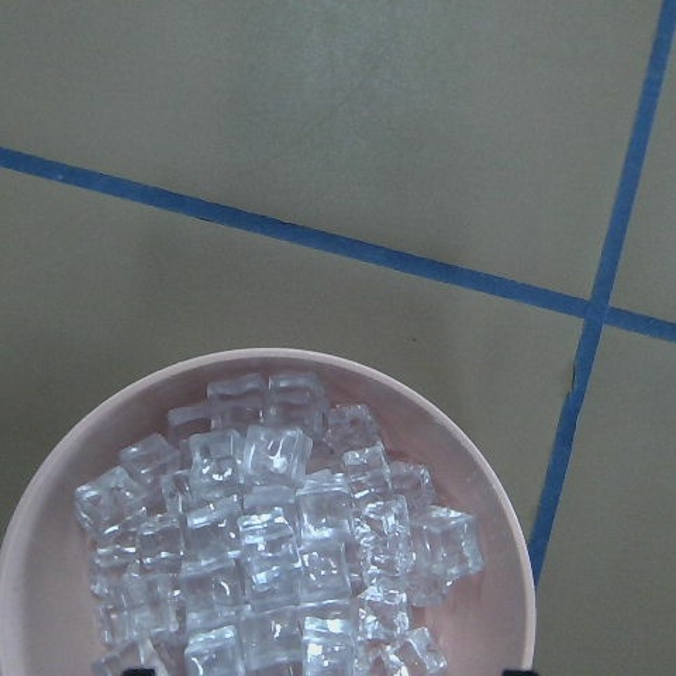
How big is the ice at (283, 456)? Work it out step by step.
Physical size ≈ 2.7 cm
Edges: (244, 455), (308, 457)
Size in pixels = √((308 − 244)² + (457 − 455)²) = 64 px
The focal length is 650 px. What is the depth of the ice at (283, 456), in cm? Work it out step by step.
Distance = focal length × physical size ÷ size in pixels = 650 × 2.7 ÷ 64 = 27.4 cm
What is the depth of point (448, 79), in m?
0.345
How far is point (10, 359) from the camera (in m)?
0.336
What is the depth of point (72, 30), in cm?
34.0
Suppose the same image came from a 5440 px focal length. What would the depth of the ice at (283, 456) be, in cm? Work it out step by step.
Distance = focal length × physical size ÷ size in pixels = 5440 × 2.7 ÷ 64 = 229.5 cm
